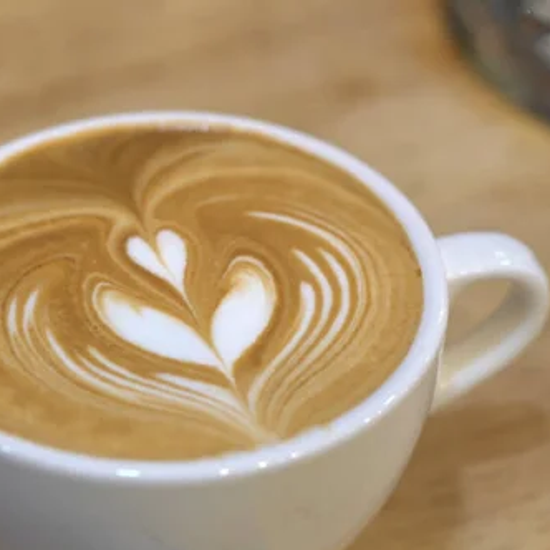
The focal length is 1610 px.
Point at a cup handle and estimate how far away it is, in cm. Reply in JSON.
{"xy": [502, 320], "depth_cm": 29.8}
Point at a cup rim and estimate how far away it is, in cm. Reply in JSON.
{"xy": [163, 469], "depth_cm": 24.1}
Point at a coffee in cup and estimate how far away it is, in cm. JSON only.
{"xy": [159, 292], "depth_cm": 28.0}
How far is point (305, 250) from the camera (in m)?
0.29
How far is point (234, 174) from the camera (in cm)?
30.3
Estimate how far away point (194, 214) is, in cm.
29.6
